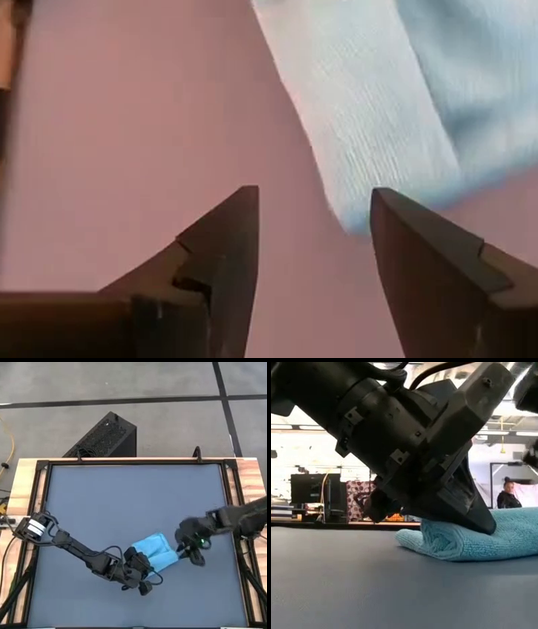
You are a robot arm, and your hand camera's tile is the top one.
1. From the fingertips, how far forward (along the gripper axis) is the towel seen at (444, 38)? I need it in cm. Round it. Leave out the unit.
10
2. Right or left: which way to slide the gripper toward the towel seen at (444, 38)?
right
